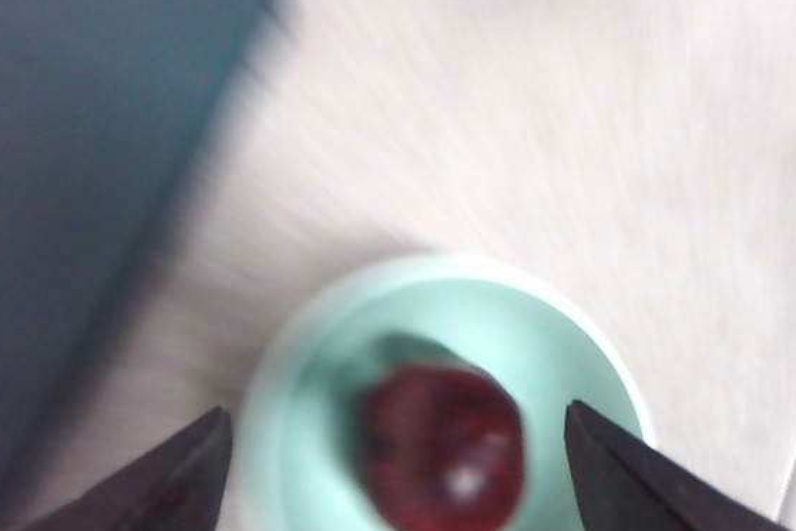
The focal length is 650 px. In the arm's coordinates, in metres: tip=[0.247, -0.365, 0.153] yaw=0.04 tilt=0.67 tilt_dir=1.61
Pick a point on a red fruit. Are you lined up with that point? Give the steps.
Red fruit: at (442, 451)
Where the gripper would land if lowered vertically: (404, 441)
Gap right in the picture ~ 0.011 m
Gap up in the picture ~ -0.002 m
Picture right, in the arm's axes = (cos(yaw), sin(yaw)) = (cos(0.04), sin(0.04)) = (0.999, 0.040)
Picture up, in the arm's axes = (-sin(yaw), cos(yaw)) = (-0.040, 0.999)
Move = gap right * picture right + gap up * picture up = 0.011 * (0.999, 0.040) + (-0.002) * (-0.040, 0.999) = (0.011, -0.002) m
New position = tip + move = (0.247, -0.365) + (0.011, -0.002) = (0.258, -0.367) m
Length of the move = sqrt(0.011**2 + (-0.002)**2) = 0.011 m
Lined up (within 0.02 m)? 0.011 < 0.02, so yes
